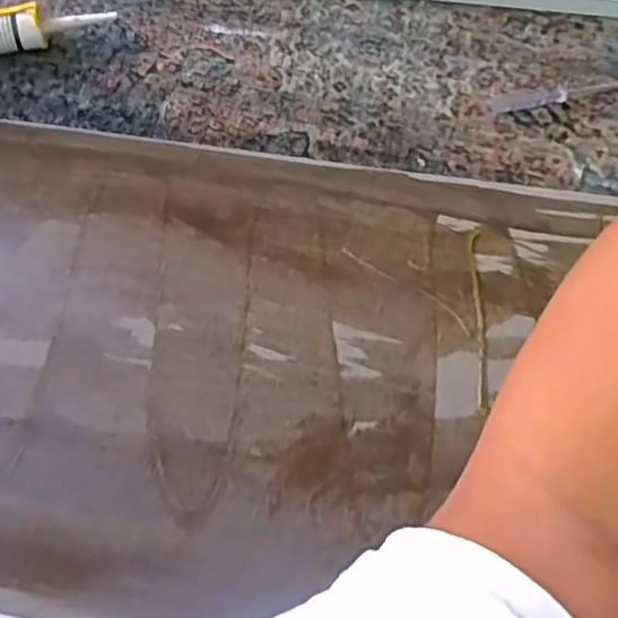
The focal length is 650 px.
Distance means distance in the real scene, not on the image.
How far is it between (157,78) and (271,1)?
20.4 cm

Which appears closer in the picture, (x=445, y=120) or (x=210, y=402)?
(x=210, y=402)

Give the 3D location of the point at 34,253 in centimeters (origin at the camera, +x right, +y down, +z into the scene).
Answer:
(-22.7, -4.5, 51.8)

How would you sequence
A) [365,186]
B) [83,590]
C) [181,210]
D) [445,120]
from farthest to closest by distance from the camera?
[445,120] → [365,186] → [181,210] → [83,590]

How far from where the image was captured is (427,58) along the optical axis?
29.95 inches

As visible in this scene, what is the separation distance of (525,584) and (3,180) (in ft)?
1.76

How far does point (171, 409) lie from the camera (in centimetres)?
48.2

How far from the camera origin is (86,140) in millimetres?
642

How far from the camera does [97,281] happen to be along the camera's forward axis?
51.2 centimetres

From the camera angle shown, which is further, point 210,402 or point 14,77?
point 14,77

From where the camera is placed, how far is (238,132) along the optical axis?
68.1 cm

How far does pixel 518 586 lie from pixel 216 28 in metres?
0.73

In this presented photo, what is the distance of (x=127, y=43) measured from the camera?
73.3 cm

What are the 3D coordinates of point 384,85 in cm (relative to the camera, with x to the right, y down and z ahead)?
(8.7, -25.7, 73.4)

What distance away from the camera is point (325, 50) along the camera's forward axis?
754mm

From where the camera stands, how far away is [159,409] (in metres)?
0.48

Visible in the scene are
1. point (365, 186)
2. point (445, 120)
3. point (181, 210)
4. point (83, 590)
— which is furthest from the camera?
point (445, 120)

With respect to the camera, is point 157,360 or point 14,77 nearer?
point 157,360

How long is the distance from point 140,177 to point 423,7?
459 mm

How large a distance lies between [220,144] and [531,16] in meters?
0.45

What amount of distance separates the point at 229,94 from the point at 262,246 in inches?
9.95

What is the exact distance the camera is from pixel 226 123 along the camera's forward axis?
27.01 inches

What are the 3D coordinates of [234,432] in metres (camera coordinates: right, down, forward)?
(-0.054, 0.080, 0.479)
